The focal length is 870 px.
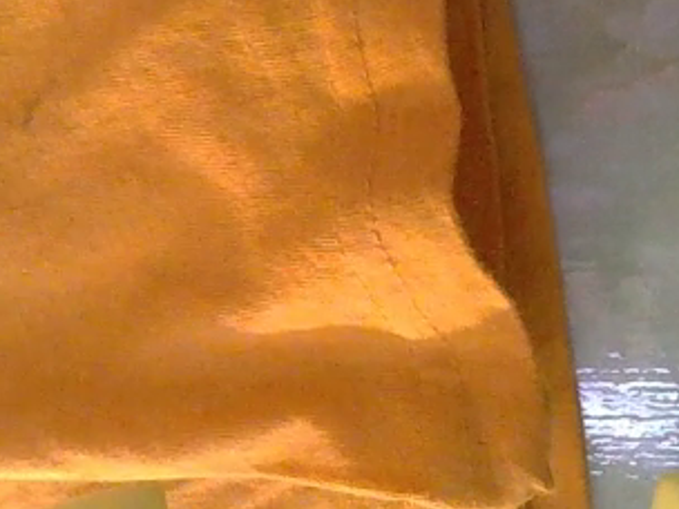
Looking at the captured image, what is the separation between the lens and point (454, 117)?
0.119m

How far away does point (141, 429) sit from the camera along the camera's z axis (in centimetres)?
16.1

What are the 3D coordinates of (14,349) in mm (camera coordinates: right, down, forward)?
(-62, 18, 171)

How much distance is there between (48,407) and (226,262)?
0.049m

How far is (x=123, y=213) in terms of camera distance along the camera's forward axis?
0.155m

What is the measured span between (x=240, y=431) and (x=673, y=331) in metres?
0.074

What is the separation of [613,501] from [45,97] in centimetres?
12.2

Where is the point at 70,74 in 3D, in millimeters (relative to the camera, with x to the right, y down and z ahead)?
(-46, -31, 151)

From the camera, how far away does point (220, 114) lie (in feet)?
0.464

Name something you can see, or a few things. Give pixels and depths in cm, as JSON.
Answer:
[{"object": "shirt", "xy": [10, 202], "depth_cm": 16.4}]

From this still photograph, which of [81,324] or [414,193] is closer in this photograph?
[414,193]

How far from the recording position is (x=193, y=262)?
15.2 centimetres

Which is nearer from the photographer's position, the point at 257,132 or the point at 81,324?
the point at 257,132

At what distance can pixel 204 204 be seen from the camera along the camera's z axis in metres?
0.148

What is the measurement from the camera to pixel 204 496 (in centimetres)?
17.6

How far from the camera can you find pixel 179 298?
155 millimetres

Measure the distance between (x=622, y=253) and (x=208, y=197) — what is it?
68 millimetres

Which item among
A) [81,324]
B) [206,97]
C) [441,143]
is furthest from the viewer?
[81,324]
